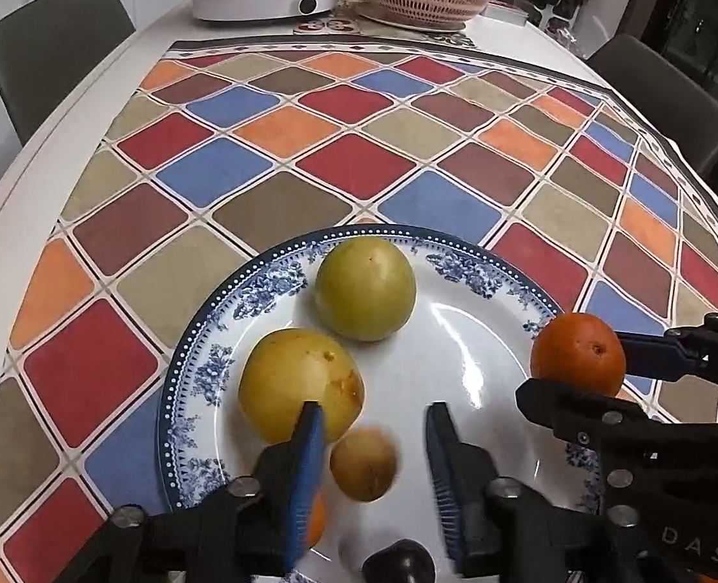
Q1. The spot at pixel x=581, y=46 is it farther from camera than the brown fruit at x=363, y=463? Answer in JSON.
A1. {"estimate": true}

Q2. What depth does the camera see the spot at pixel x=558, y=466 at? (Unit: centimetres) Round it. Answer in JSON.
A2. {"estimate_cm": 16}

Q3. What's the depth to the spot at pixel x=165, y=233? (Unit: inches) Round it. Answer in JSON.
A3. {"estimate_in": 9}

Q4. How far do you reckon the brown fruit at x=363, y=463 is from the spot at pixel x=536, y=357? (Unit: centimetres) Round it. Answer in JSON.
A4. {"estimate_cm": 8}

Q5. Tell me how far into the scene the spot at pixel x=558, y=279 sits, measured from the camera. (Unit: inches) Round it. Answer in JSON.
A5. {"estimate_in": 9}

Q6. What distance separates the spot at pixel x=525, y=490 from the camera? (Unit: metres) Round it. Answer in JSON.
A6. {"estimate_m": 0.07}

